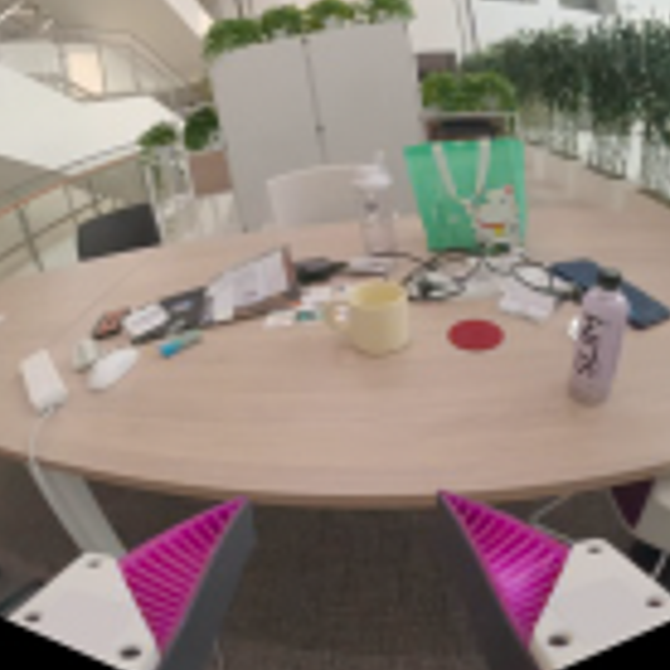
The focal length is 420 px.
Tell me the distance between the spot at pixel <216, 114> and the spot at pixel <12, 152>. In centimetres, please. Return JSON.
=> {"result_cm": 205.3}
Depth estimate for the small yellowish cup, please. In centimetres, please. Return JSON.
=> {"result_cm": 62.4}
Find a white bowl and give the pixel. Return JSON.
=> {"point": null}
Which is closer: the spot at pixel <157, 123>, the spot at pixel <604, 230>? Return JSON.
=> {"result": "spot at pixel <604, 230>"}
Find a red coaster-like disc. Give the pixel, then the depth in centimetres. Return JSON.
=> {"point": [478, 337], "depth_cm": 64.9}
